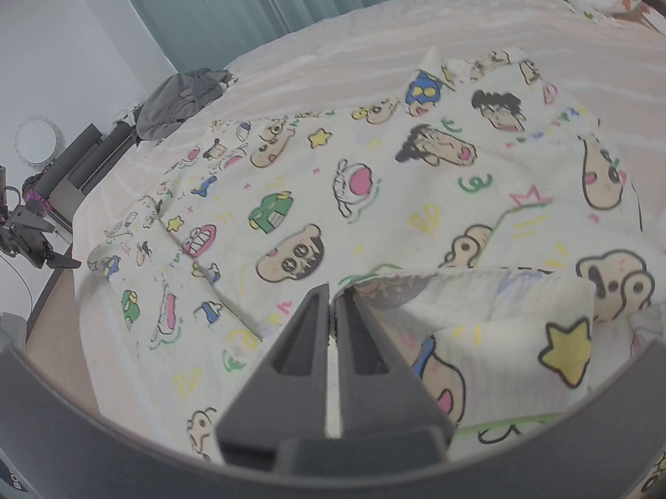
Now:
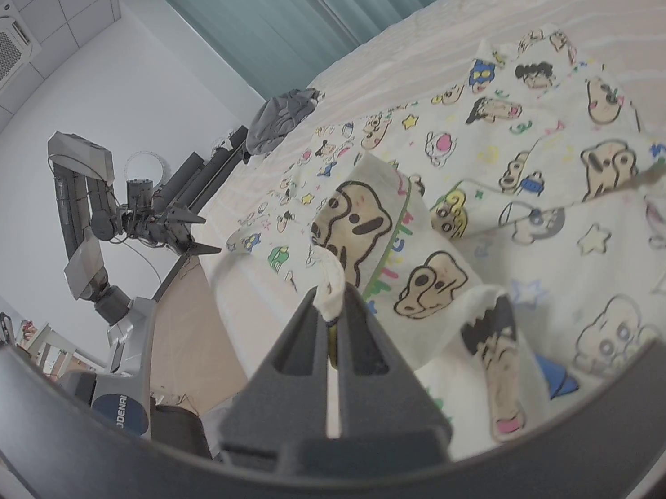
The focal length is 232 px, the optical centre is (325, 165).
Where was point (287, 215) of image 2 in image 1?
[145, 247]
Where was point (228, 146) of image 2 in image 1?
[130, 121]
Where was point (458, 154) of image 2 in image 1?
[379, 207]
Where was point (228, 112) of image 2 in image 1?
[137, 82]
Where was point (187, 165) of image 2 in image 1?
[83, 138]
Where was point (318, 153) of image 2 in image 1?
[206, 155]
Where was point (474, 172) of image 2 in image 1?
[402, 244]
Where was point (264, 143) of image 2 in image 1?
[158, 128]
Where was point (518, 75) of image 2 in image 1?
[474, 104]
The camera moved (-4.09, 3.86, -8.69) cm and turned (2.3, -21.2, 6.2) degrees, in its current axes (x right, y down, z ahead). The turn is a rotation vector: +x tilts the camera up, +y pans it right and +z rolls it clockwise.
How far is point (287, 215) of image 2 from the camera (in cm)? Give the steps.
Match in image 1: (145, 247)
Lens distortion: too large to triangulate
Depth ≈ 35.2 cm
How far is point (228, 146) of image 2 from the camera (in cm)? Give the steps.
Match in image 1: (130, 121)
Lens distortion: too large to triangulate
Depth ≈ 266.8 cm
